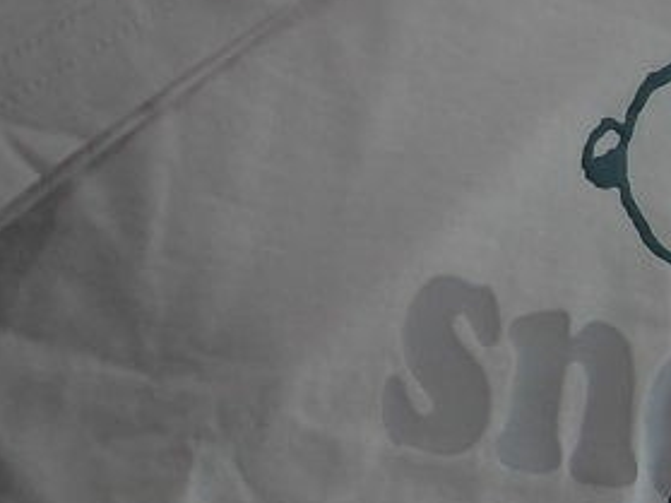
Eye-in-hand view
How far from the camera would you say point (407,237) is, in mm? Approximately 225mm
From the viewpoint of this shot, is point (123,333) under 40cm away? Yes
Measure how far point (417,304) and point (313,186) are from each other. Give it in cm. Approximately 3.3cm
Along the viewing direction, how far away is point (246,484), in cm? Approximately 20.6cm
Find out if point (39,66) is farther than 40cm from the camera No
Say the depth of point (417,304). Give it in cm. Approximately 22.6cm
